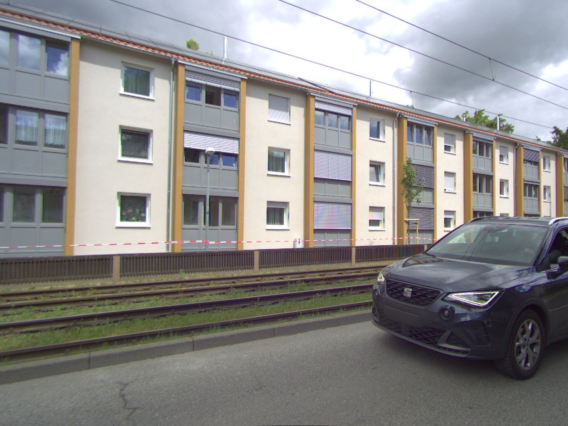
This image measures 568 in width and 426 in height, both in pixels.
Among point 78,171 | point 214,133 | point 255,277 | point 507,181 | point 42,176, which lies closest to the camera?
point 255,277

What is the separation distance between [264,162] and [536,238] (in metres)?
14.2

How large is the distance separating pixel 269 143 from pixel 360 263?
27.4 ft

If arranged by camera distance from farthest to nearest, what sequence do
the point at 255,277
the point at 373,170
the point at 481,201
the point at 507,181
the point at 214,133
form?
the point at 507,181 > the point at 481,201 > the point at 373,170 > the point at 214,133 > the point at 255,277

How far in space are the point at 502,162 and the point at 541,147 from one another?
6.54 m

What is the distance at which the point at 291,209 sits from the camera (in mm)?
18350

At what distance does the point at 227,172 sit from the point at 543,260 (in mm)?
14009

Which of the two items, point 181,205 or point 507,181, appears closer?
point 181,205

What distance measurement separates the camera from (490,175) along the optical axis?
84.9 feet

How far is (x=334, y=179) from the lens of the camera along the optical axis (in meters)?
19.3

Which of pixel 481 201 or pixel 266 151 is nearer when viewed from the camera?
pixel 266 151

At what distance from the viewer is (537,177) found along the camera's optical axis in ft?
94.9

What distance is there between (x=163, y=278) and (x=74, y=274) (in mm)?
2160

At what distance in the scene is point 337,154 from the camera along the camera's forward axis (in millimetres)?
19200

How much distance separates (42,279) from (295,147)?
41.7 feet

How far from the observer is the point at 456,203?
24.7 m

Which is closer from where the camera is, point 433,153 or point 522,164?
point 433,153

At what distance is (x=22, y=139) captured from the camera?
42.2 feet

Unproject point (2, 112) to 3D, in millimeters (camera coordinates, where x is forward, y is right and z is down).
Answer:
(13951, -10725, -3678)

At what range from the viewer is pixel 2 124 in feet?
45.7

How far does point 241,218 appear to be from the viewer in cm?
1668

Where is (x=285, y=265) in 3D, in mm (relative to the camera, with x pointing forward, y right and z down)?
(11871, 70, 1701)

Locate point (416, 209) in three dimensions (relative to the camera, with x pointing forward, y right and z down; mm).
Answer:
(23441, 9066, -214)
